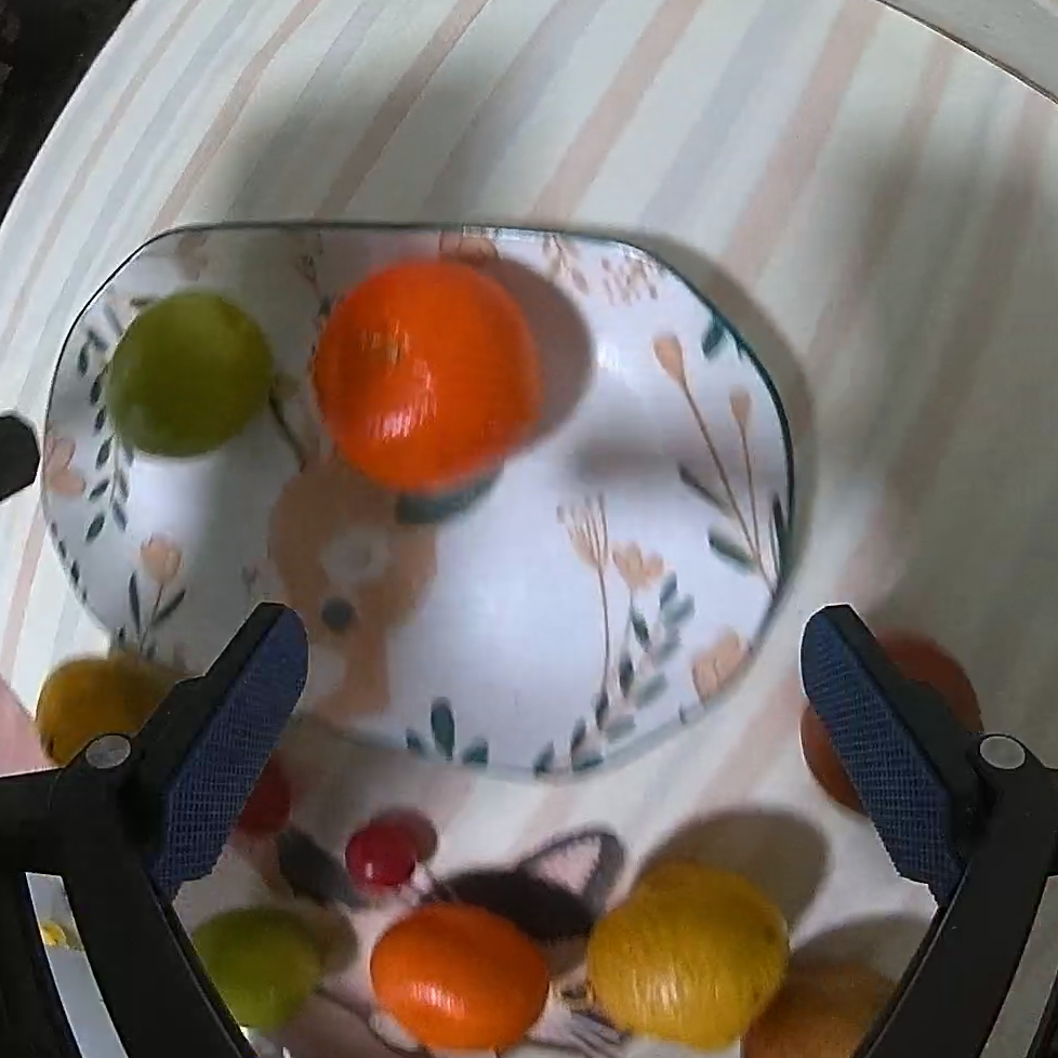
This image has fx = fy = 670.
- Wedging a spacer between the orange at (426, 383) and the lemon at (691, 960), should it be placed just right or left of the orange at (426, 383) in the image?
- right
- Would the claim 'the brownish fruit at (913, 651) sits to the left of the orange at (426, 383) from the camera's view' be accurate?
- no
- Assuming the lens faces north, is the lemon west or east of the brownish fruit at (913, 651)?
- west
